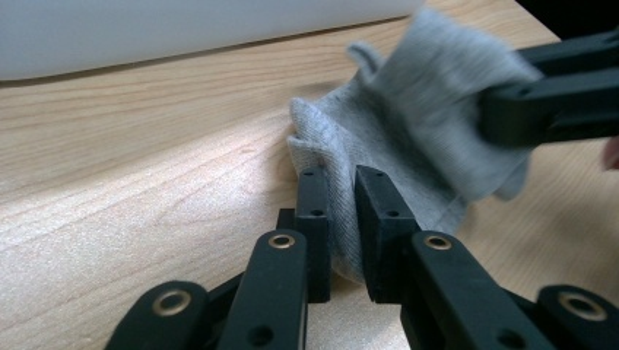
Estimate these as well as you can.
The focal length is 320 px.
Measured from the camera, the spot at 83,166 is 10.0 centimetres away.
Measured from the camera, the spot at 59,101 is 10.9 centimetres away.
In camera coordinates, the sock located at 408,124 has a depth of 11.2 centimetres.
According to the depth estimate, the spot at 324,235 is 7.4 centimetres from the camera.
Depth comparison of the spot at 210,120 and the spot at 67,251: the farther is the spot at 210,120.
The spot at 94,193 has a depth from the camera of 9.7 centimetres.
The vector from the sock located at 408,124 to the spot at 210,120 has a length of 7.6 centimetres.
